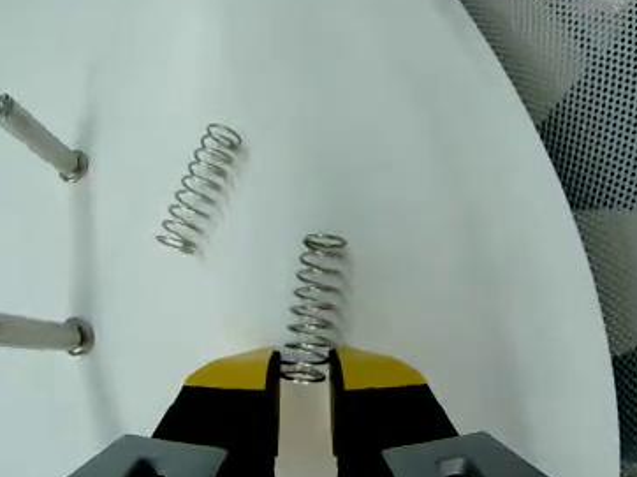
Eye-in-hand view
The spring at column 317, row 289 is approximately 1.8 centimetres in width.
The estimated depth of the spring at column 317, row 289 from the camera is 13.1 centimetres.
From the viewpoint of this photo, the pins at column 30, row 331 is 9.7 centimetres away.
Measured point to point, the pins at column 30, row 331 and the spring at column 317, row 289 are 10.5 centimetres apart.
